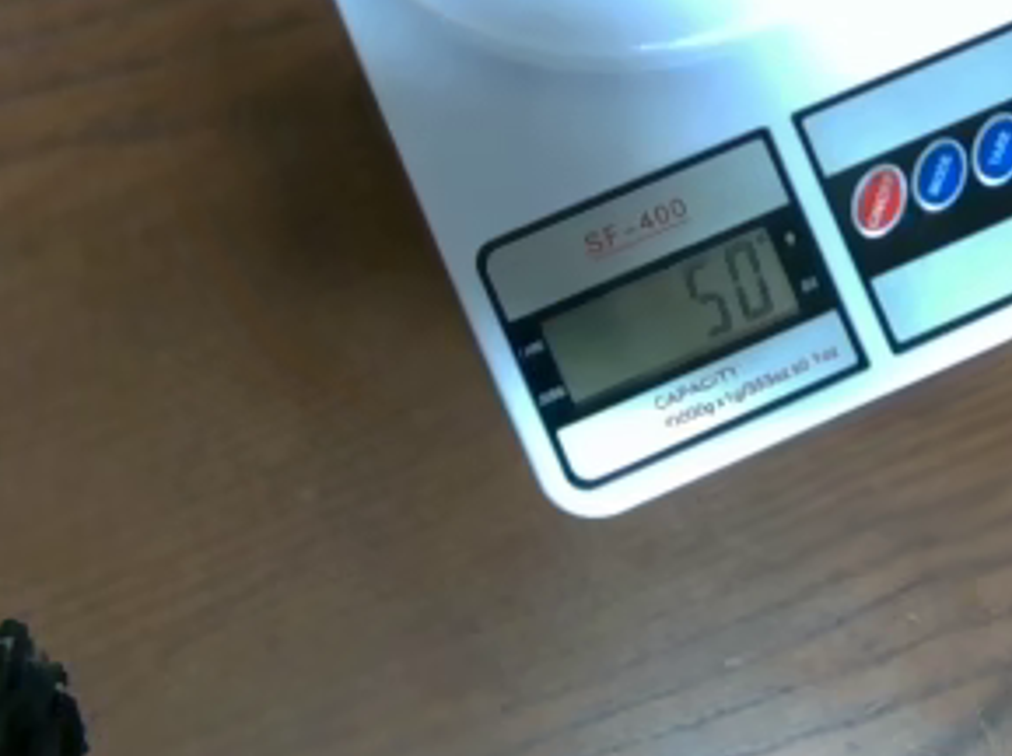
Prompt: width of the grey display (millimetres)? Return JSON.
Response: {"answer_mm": 19}

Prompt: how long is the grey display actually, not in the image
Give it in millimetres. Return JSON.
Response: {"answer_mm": 52}

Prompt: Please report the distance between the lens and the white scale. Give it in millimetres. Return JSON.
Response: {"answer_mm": 243}

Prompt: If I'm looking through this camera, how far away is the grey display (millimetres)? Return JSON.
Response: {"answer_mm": 241}

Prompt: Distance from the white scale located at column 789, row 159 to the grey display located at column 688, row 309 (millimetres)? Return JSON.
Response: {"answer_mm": 39}

